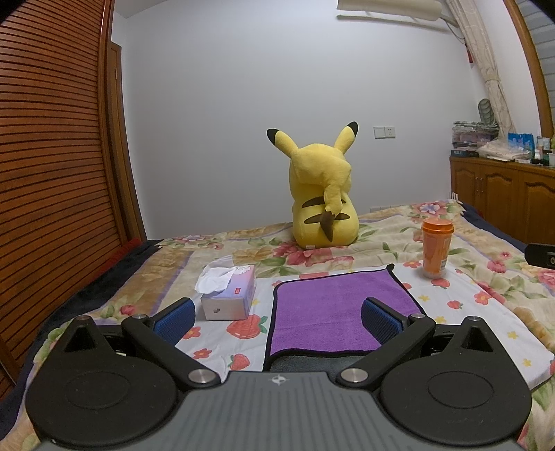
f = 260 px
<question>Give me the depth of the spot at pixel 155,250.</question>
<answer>95.3 cm.</answer>
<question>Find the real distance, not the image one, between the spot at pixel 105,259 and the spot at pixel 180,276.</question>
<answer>32.8 cm.</answer>
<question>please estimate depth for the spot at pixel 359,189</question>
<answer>184.1 cm.</answer>
